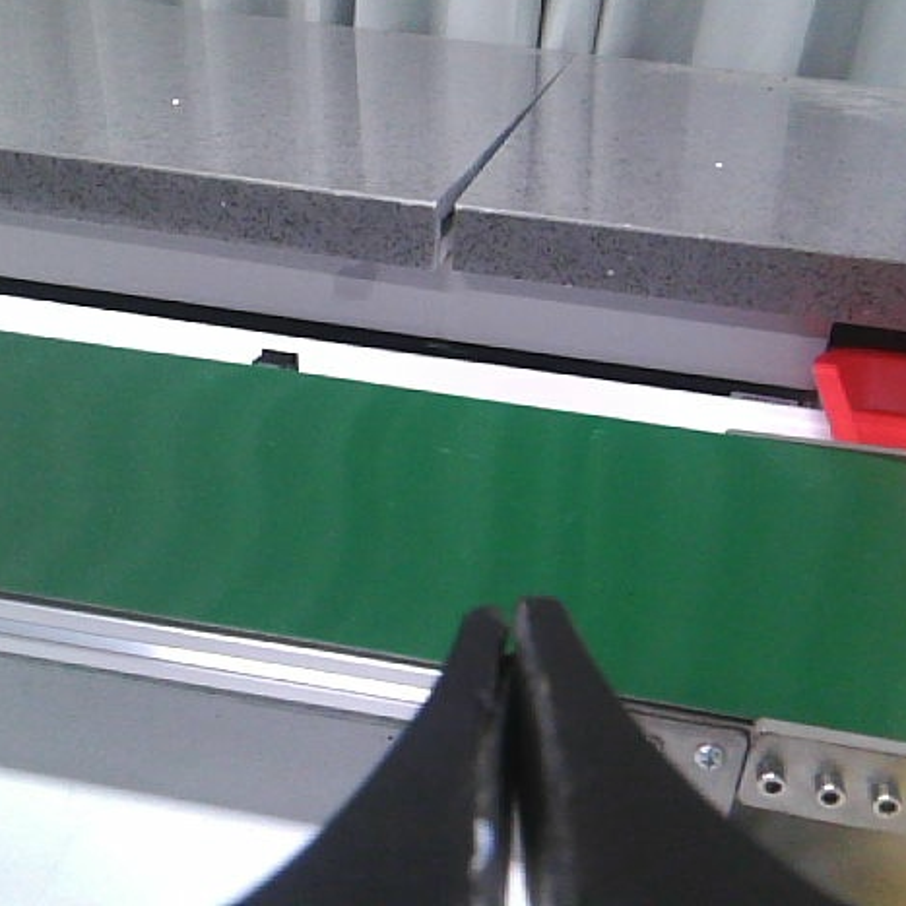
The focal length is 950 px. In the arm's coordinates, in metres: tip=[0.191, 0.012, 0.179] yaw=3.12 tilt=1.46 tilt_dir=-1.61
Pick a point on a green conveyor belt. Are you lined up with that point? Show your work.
Green conveyor belt: at (749, 577)
Spot straight below the gripper: below the image
Error right in the image ≈ 0.079 m
Error up in the image ≈ 0.155 m
Image right, in the arm's axes = (cos(yaw), sin(yaw)) = (cos(3.12), sin(3.12)) = (-1.000, 0.022)
Image up, in the arm's axes = (-sin(yaw), cos(yaw)) = (-0.022, -1.000)
Move = error right × image right + error up × image up = 0.079 × (-1.000, 0.022) + 0.155 × (-0.022, -1.000) = (-0.082, -0.153) m
New position = tip + move = (0.191, 0.012) + (-0.082, -0.153) = (0.109, -0.141) m
Distance to move = √((-0.082)² + (-0.153)²) = 0.174 m
Lined up (within 0.02 m)? 0.174 ≥ 0.02, so no
